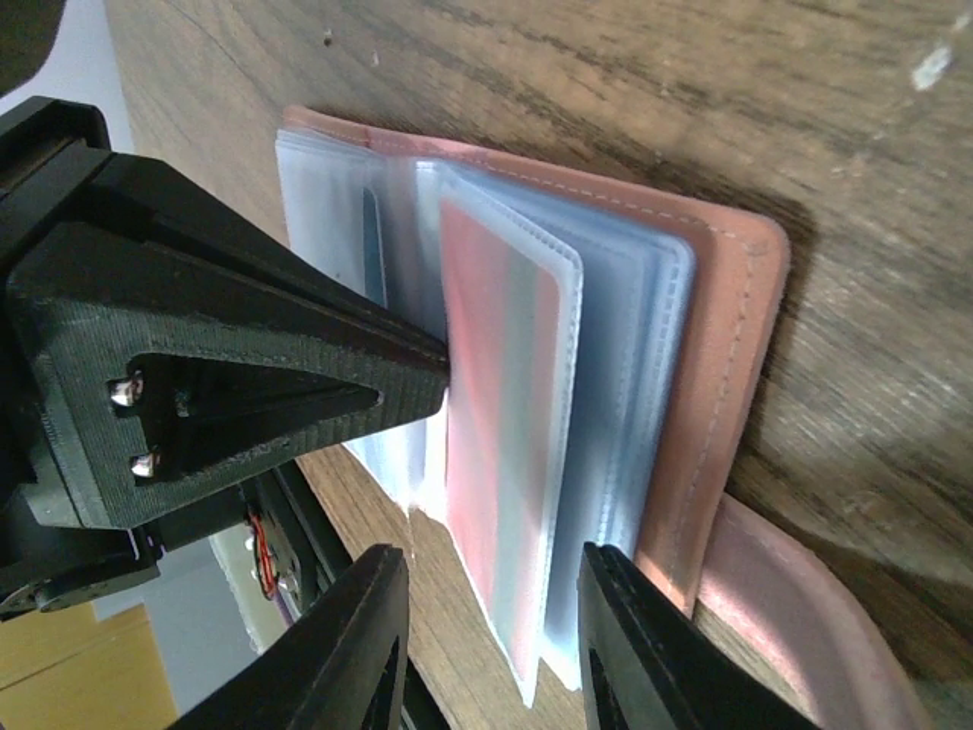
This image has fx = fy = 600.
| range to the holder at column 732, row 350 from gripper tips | 2 in |
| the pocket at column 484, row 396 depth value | 5 in |
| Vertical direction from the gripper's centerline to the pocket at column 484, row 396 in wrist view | up |
